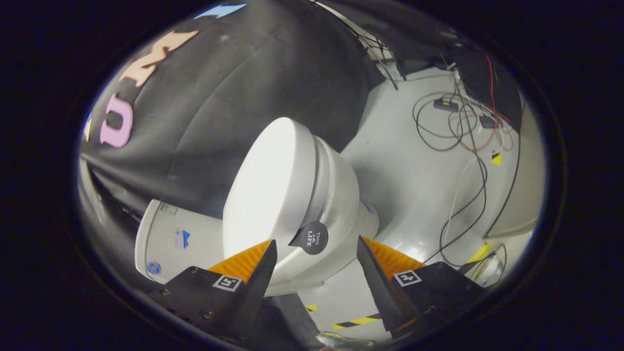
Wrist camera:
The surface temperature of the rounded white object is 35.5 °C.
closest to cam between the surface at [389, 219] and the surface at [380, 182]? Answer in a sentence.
Of the surface at [389, 219] and the surface at [380, 182], nearest the camera position is the surface at [389, 219].
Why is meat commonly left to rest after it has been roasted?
Resting allows the meat to retain more of its juices when it is carved.
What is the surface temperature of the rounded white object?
35.5 °C
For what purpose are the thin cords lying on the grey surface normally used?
Carrying electrical power or signals
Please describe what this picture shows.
A wide-angle view shows two black and orange gripper fingers in front of a rounded white object, with a dark sheet bearing colourful letters and a grey surface with loose cables behind it.
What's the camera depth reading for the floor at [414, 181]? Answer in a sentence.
Measured from the camera, the floor at [414, 181] is 49.9 cm away.
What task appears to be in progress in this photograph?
A two-fingered gripper appears to be approaching or handling a rounded white object.
